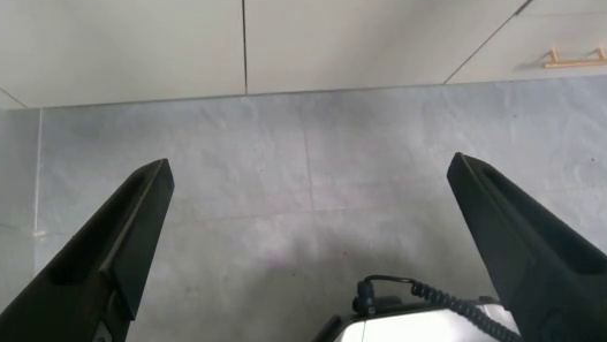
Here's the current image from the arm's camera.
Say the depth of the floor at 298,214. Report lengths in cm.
I'd estimate 75.7 centimetres.
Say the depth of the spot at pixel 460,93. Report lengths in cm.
I'd estimate 88.9 centimetres.
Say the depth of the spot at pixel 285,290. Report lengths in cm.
I'd estimate 71.6 centimetres.
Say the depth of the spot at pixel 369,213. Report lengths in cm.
I'd estimate 77.9 centimetres.
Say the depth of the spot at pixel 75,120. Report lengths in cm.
I'd estimate 74.6 centimetres.
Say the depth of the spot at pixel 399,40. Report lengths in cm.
I'd estimate 58.4 centimetres.
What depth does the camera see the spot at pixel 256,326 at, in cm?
Looks like 69.2 centimetres.
